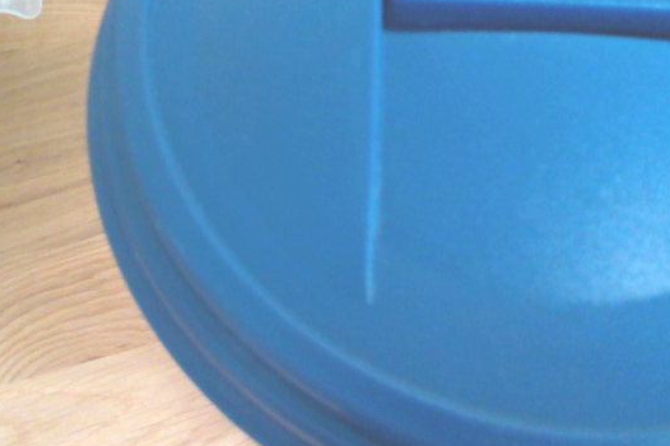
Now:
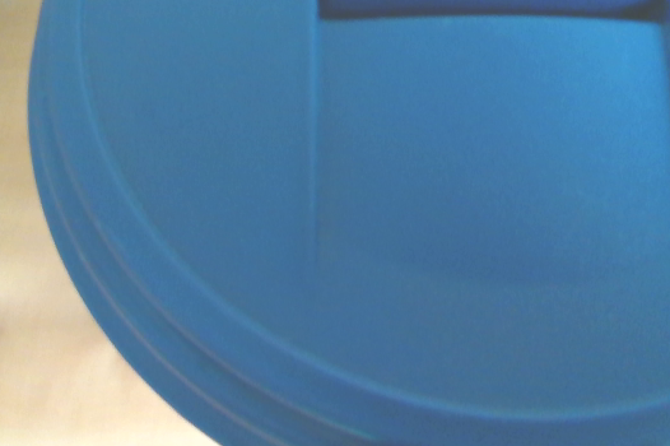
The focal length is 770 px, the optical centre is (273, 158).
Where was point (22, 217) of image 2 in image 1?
[44, 431]
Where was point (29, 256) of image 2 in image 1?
out of view
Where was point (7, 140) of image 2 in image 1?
[4, 338]
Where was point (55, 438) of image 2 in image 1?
out of view
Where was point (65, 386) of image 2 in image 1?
out of view
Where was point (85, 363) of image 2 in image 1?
out of view
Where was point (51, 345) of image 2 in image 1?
out of view
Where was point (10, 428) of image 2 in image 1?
out of view
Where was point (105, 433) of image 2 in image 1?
out of view
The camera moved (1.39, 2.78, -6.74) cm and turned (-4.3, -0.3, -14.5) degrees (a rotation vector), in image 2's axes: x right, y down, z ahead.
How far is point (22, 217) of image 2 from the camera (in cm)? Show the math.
In image 1: (44, 431)
Lens distortion: small
Without the rotation = (44, 431) rotated by (4.3, 0.3, 14.5) degrees = (0, 304)
Disparity in y = 304 - 217 = 87 px
Pixels from centre = 304 - 158 = 146 px
Depth = (focal length × move down - pixels from centre × move ahead) / disparity = (770 × 2.78 - 146 × (-6.74)) / 87 = (2140.6 - (-984.04)) / 87 = 3124.64 / 87 = 35.9 cm
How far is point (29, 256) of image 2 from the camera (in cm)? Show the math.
In image 1: out of view, so can't triangulate
Estimated depth ≈ 35.8 cm
